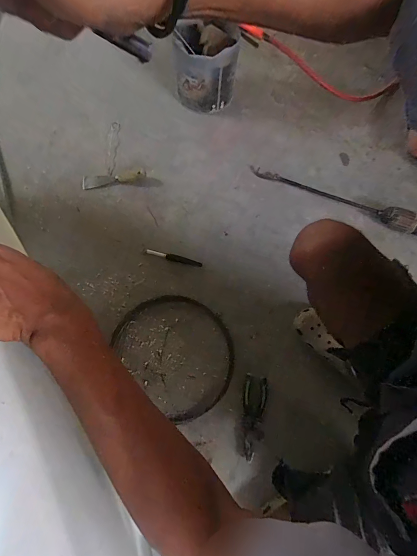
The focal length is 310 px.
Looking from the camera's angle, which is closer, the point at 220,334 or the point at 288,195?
the point at 220,334

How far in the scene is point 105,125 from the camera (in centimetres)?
94.9

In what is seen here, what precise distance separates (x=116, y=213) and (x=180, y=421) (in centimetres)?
56.0

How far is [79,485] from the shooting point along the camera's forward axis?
268 mm

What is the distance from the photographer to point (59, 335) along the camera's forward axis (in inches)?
10.54

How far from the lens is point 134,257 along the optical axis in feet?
2.69

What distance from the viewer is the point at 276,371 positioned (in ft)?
2.36

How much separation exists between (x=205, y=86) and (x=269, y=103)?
23.5 centimetres

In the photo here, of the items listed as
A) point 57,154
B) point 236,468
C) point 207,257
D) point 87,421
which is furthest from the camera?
point 57,154

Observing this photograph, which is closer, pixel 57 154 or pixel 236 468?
pixel 236 468

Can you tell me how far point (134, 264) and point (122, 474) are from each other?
60.4cm

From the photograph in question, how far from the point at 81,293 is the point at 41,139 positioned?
1.678ft

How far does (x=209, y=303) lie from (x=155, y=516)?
1.801 ft

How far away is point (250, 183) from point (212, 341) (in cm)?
46.6

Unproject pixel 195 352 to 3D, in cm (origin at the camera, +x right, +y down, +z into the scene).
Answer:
(-3.1, 17.8, 74.2)

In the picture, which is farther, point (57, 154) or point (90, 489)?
point (57, 154)

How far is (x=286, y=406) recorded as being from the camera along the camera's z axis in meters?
0.70

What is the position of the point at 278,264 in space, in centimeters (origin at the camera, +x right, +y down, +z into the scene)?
(18.2, -3.5, 81.4)

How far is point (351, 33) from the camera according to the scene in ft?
0.95

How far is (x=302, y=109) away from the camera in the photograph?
0.97 meters

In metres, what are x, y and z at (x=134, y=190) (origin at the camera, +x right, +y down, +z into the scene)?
(-0.212, -0.250, 0.888)

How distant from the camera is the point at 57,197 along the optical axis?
0.87 m

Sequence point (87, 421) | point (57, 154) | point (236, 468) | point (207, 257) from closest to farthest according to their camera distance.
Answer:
point (87, 421) < point (236, 468) < point (207, 257) < point (57, 154)
